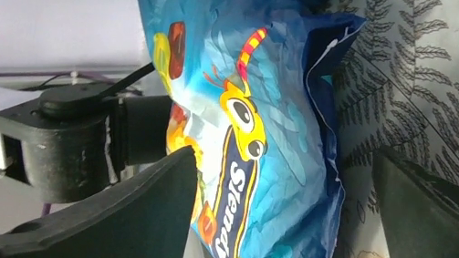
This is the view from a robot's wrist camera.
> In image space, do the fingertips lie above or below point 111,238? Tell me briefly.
In the 2D image, the fingertips are above point 111,238.
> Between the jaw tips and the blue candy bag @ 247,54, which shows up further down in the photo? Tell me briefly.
In the photo, the jaw tips appear further down.
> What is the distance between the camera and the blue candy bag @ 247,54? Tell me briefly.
Roughly 14.3 centimetres from the viewpoint.
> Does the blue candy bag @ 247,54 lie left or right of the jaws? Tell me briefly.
Going by the photo, left.
